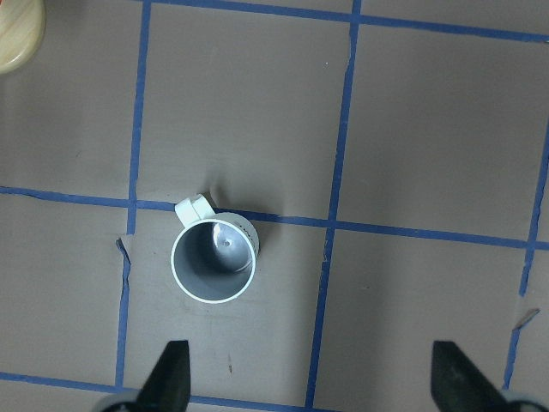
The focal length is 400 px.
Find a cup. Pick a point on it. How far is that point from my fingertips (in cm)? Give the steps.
Where the fingertips would meet: at (307, 350), depth ≈ 16.0 cm
Cup: at (216, 248), depth ≈ 47.9 cm
Ahead = object depth − fingertip depth = 47.9 − 16.0 = 31.9 cm
Right of the fingertips ≈ -8.5 cm
Down from the fingertips ≈ -0.8 cm
Distance = √(ahead² + right² + down²) = √(31.9² + (-8.5)² + (-0.8)²) = 33.0 cm
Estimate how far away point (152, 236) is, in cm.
48.1
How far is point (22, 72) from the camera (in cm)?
46.5
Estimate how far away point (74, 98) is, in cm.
46.7
